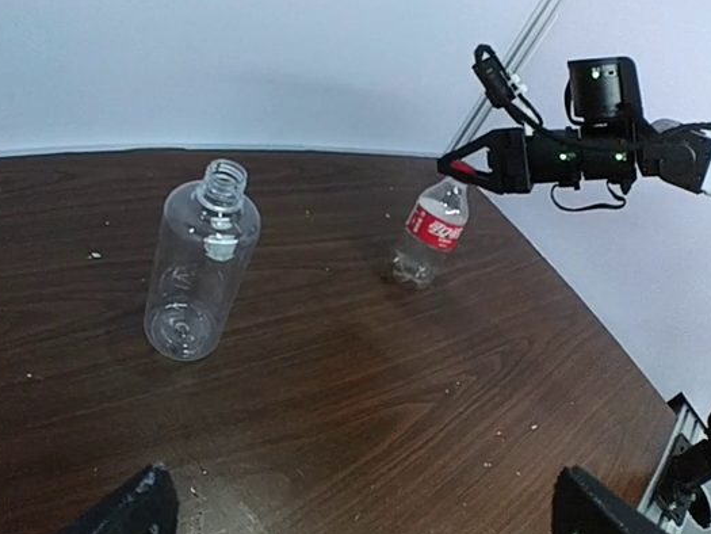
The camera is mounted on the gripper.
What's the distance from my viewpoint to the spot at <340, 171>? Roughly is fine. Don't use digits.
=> seven hundred one millimetres
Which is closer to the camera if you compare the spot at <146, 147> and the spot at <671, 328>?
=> the spot at <146, 147>
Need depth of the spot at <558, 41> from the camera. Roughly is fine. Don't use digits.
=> seven hundred eighty-two millimetres
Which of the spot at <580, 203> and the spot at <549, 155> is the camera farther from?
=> the spot at <580, 203>
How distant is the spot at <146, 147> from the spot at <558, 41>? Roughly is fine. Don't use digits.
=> seven hundred eighty-four millimetres
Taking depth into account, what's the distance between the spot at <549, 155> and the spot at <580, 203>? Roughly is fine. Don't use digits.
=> four hundred sixty-two millimetres
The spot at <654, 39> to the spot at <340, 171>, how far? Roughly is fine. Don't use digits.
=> six hundred thirty-one millimetres
